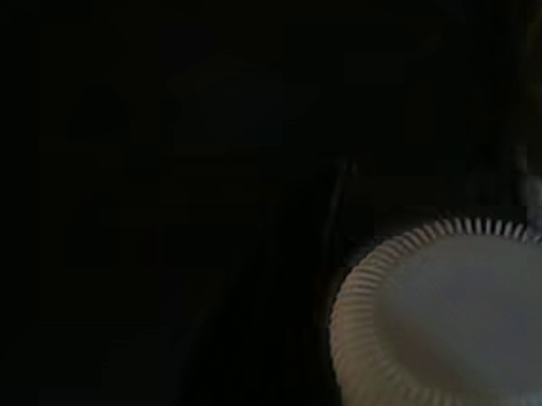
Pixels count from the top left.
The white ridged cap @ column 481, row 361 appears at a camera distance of 6.6 cm.
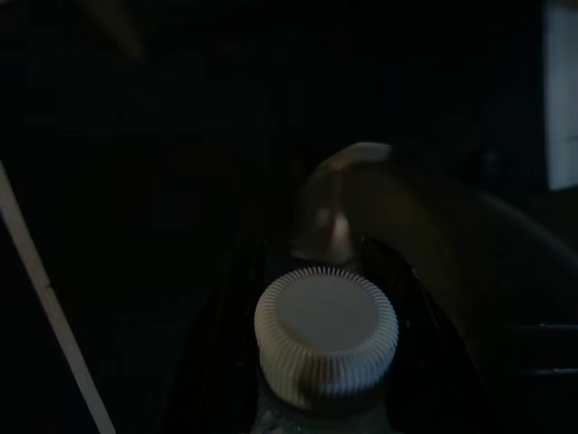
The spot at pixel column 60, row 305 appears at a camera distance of 63.0 cm.
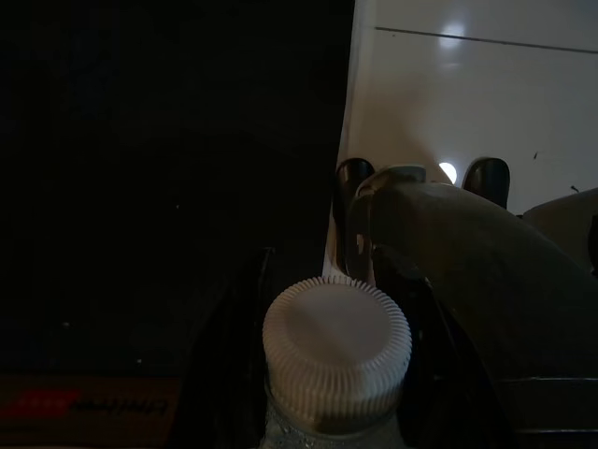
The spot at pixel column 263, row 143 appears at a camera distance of 59.3 cm.
